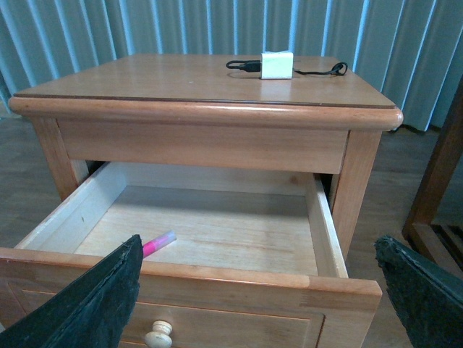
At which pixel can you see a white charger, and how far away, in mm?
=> [276, 64], 437 mm
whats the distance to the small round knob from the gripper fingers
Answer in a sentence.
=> Right now, the small round knob is 218 mm from the gripper tips.
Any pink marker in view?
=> yep
